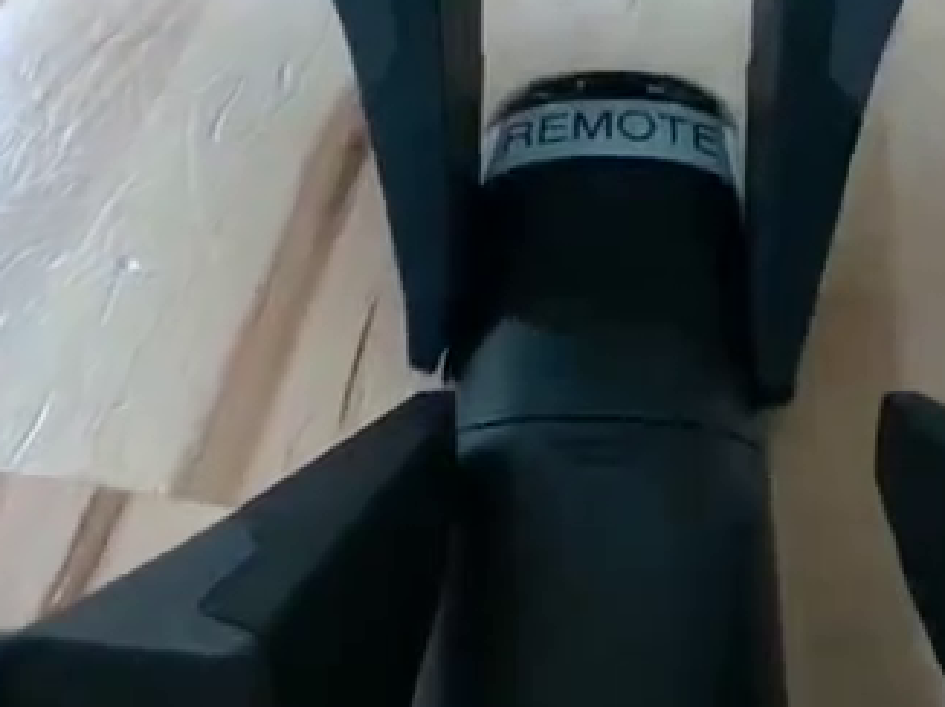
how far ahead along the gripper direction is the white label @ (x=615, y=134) The white label @ (x=615, y=134): 0.033 m.
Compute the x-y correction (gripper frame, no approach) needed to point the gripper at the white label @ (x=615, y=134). It's 0.005 m to the left and 0.028 m up.
